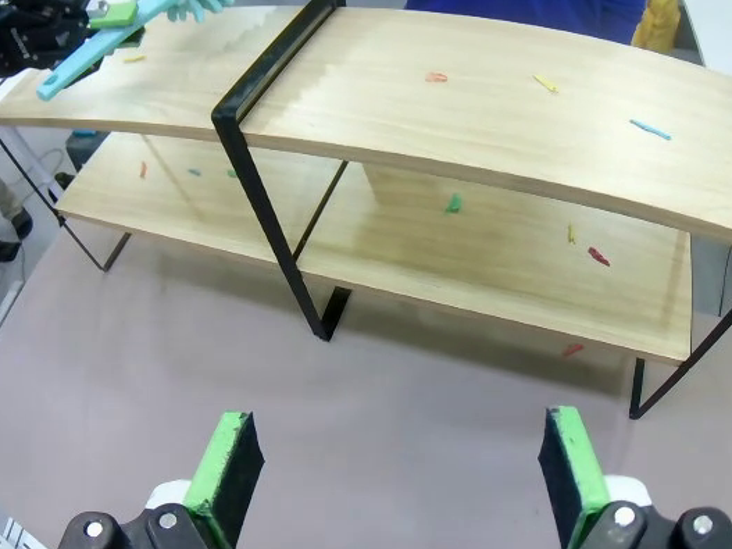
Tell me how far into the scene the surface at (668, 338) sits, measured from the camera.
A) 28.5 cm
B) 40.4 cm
B

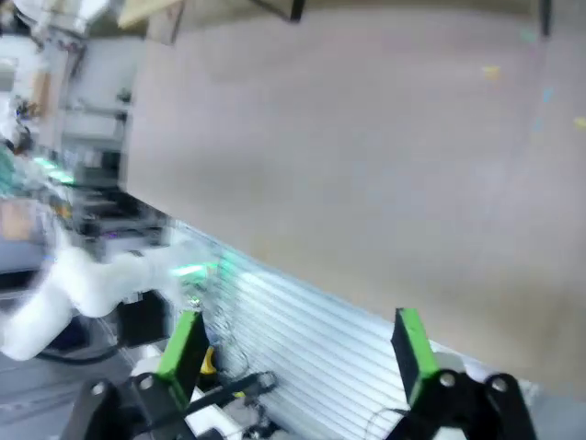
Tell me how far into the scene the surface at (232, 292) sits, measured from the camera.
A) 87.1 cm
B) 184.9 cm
A

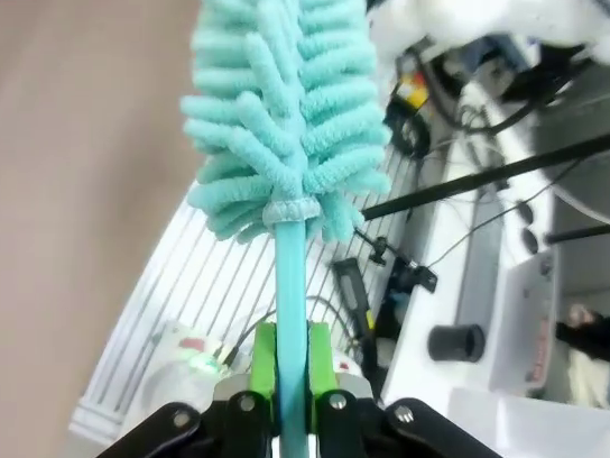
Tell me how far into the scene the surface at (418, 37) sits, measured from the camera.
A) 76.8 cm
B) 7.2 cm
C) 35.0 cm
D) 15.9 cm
A

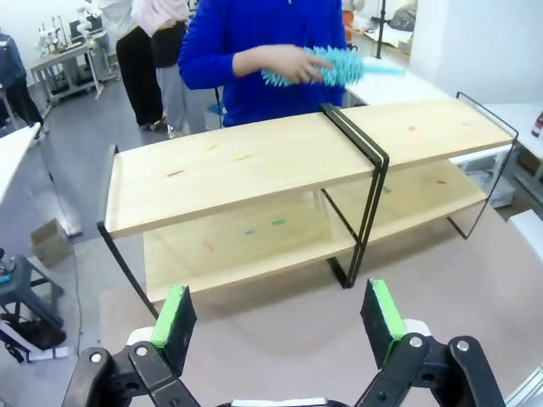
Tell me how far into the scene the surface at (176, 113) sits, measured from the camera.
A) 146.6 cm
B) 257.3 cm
B

